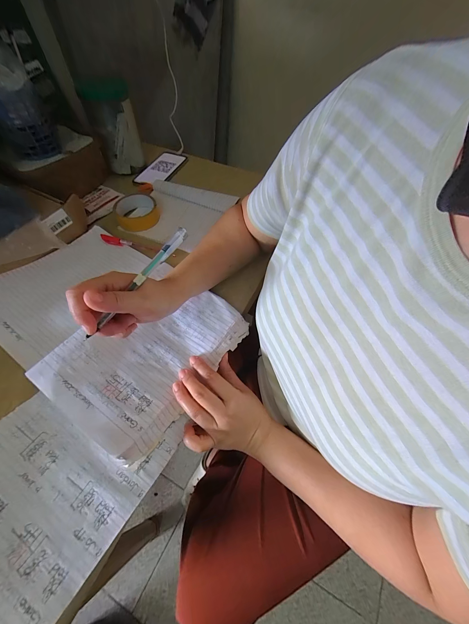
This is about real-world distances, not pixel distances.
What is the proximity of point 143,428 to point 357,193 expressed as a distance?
32.6cm

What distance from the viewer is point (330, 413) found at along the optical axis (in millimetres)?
228

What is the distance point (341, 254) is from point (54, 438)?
37.2cm

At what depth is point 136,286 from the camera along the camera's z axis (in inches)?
10.55

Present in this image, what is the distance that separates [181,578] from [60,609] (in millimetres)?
268

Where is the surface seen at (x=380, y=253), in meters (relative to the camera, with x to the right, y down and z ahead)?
(0.114, -0.046, 0.190)

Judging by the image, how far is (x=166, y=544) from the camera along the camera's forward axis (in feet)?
2.432

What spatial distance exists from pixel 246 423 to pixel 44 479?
229 mm

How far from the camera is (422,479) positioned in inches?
6.88

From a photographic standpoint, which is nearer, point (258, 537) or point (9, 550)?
point (9, 550)

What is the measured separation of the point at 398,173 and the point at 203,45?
110.5 centimetres

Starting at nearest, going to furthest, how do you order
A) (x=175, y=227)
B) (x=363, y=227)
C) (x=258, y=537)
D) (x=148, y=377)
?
(x=363, y=227), (x=148, y=377), (x=258, y=537), (x=175, y=227)

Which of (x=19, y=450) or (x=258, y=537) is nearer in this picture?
(x=19, y=450)

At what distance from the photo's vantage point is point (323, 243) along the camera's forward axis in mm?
229

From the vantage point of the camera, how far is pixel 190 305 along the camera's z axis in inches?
15.22

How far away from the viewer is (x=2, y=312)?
363 mm

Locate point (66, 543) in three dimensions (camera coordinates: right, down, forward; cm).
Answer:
(-16.4, 22.7, 23.8)

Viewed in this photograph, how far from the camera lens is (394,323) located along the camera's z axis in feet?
0.603

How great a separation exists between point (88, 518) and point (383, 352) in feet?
1.072

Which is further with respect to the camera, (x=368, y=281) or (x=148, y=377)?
(x=148, y=377)

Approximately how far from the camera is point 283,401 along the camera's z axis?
0.348 metres

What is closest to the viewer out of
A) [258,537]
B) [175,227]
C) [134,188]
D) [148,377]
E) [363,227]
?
[363,227]

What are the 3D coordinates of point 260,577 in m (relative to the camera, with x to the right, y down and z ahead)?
(0.038, 0.381, 0.348)
